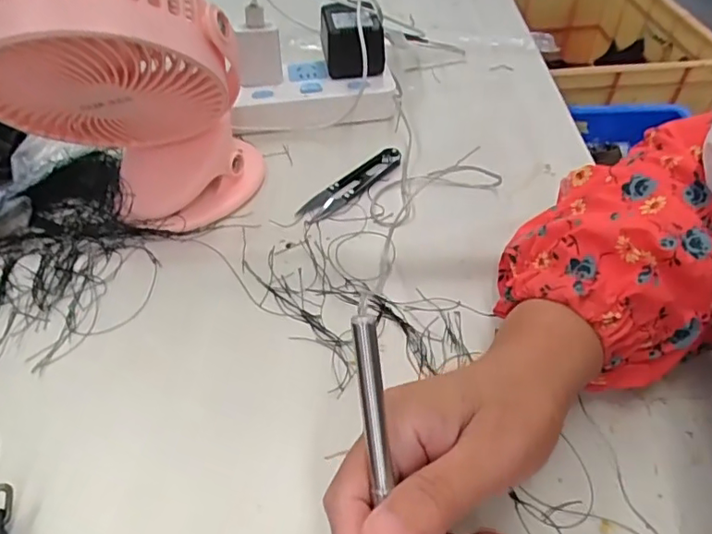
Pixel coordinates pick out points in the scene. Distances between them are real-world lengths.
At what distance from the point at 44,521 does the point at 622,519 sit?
0.280 metres

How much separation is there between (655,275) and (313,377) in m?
0.189

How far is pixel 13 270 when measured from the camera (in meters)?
0.360

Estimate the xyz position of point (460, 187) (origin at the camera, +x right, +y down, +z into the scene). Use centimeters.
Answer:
(7.9, -6.1, 42.8)

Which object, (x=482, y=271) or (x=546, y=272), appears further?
(x=482, y=271)

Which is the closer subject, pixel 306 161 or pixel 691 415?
pixel 691 415

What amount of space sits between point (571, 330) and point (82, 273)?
0.295 m

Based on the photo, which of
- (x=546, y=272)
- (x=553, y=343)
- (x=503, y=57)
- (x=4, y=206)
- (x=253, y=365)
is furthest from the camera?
(x=503, y=57)

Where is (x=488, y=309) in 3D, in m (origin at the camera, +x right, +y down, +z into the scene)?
(0.084, 0.027, 0.357)

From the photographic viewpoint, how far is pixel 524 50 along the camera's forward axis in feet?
1.817

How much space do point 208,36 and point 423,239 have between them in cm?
18.5

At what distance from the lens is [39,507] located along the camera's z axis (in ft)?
0.911

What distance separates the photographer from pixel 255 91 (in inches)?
18.40

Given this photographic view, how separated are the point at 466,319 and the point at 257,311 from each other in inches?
5.17

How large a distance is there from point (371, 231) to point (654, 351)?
18.8 cm

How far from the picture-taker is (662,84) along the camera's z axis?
3.899 feet

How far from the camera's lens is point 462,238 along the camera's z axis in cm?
39.0

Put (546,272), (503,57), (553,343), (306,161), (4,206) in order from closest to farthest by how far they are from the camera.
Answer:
1. (553,343)
2. (546,272)
3. (4,206)
4. (306,161)
5. (503,57)

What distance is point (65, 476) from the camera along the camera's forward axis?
28.9cm

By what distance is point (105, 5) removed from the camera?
0.870ft

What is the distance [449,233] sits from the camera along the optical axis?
1.295 feet

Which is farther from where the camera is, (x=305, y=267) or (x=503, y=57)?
(x=503, y=57)

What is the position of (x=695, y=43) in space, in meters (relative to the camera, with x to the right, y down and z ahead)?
(0.839, -0.551, 1.392)
